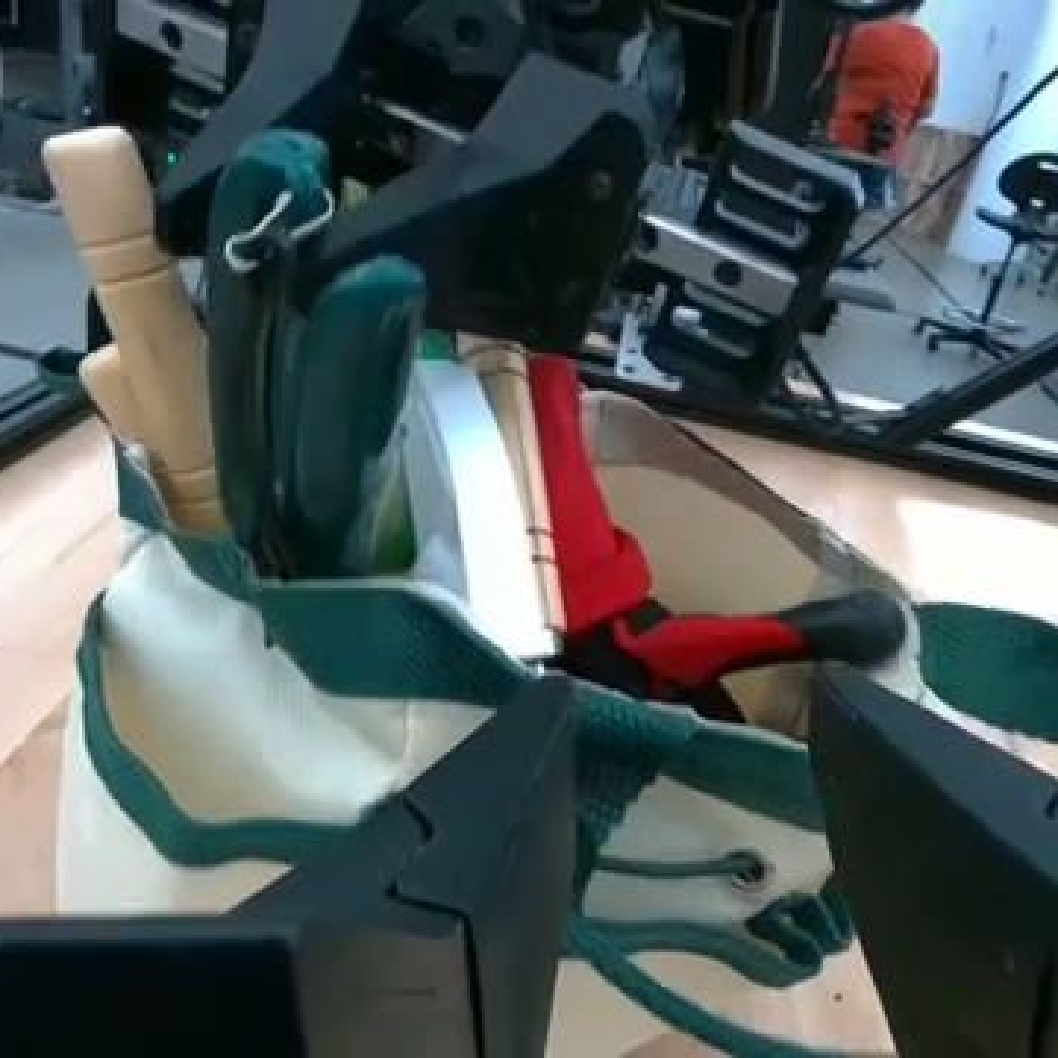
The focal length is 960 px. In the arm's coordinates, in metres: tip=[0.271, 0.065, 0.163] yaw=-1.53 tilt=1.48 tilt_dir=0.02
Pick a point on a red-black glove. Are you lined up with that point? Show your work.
Red-black glove: pixel (592, 530)
Going straight down, the gripper lands: below the image
Offset right in the image ≈ -0.004 m
Offset up in the image ≈ 0.139 m
Image right, in the arm's axes = (cos(yaw), sin(yaw)) = (cos(-1.53), sin(-1.53)) = (0.041, -0.999)
Image up, in the arm's axes = (-sin(yaw), cos(yaw)) = (0.999, 0.041)
Move = offset right × image right + offset up × image up = -0.004 × (0.041, -0.999) + 0.139 × (0.999, 0.041) = (0.139, 0.010) m
New position = tip + move = (0.271, 0.065) + (0.139, 0.010) = (0.410, 0.075) m
Distance to move = √(0.139² + 0.010²) = 0.139 m
Lined up (within 0.02 m)? 0.139 ≥ 0.02, so no
